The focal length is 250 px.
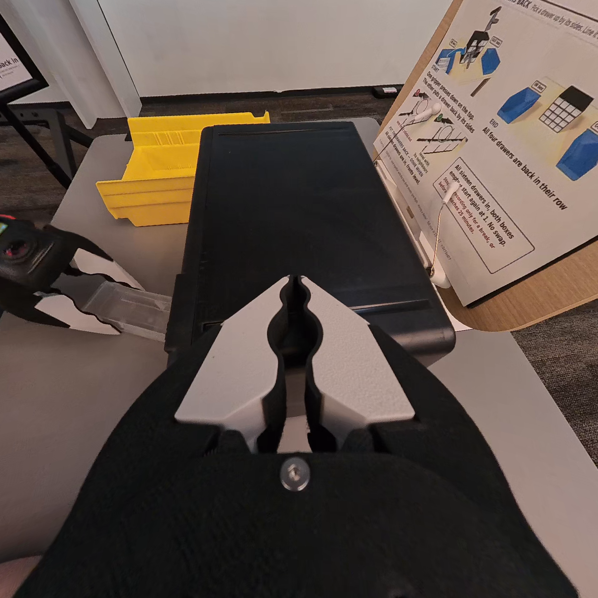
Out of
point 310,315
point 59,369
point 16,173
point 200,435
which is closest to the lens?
point 200,435

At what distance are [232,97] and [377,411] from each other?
3166 millimetres

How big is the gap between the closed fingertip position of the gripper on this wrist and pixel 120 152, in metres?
0.730

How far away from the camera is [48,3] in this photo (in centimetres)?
165.5

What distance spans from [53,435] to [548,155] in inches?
22.12

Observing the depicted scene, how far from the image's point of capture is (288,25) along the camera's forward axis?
81.97 inches

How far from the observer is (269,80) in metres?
2.357

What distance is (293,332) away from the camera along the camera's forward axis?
14.1cm

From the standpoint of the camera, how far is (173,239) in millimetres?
468

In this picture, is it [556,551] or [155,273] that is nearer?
[556,551]

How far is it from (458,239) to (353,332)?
0.217 metres

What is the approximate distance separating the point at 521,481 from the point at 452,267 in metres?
0.256

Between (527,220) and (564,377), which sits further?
(564,377)

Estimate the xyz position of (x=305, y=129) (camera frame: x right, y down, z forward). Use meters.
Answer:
(0.007, -0.174, 0.258)

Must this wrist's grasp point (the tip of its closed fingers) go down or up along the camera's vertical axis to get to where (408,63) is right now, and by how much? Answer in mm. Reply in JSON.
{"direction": "up", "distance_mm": 2259}

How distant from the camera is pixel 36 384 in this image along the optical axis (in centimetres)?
32.9

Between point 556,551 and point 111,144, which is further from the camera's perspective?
point 111,144

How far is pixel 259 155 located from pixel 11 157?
112.35 inches

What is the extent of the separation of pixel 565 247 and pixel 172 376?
0.254 m

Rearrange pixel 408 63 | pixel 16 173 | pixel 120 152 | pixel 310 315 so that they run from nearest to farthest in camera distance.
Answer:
pixel 310 315 < pixel 120 152 < pixel 16 173 < pixel 408 63

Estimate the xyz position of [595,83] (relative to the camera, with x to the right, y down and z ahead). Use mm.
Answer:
(198, -144, 167)

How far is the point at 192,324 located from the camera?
0.466 feet

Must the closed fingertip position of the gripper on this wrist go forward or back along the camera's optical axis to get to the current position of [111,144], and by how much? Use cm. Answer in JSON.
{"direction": "forward", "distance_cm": 48.4}

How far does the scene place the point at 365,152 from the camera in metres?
0.239

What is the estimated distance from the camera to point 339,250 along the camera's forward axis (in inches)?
6.83

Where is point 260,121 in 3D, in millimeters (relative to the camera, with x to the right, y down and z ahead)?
(-80, -368, 520)

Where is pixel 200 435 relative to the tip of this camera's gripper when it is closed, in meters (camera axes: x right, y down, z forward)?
(-0.022, 0.046, -0.092)
